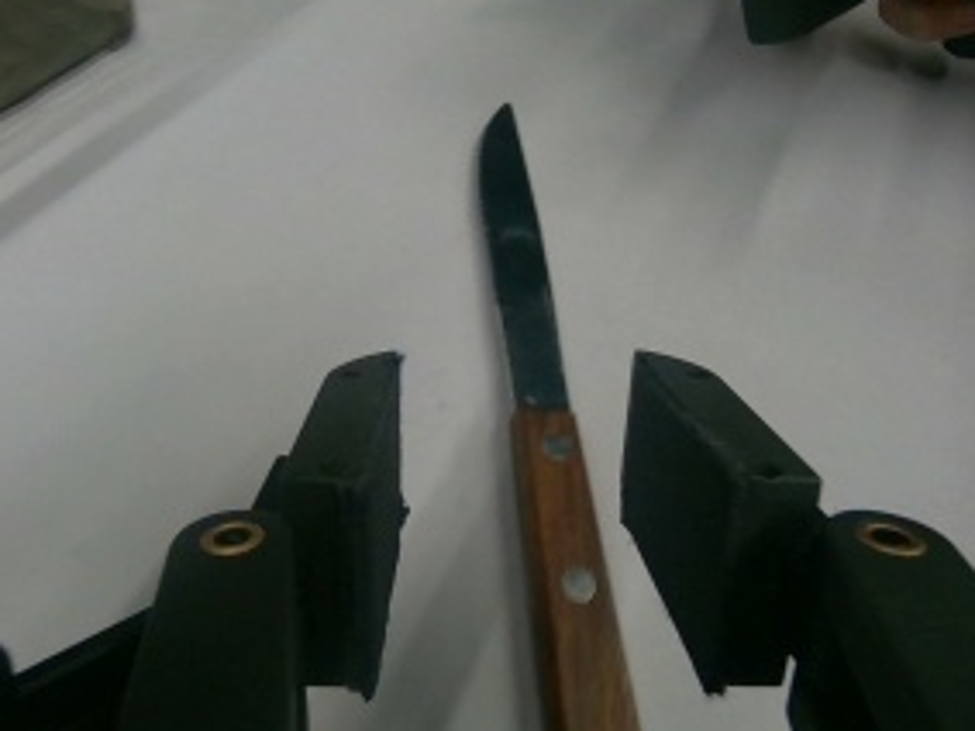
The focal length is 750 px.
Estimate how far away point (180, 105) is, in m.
0.20
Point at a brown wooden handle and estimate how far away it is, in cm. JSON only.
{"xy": [590, 725], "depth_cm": 11.7}
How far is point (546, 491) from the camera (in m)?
0.14
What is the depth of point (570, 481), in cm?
14.3
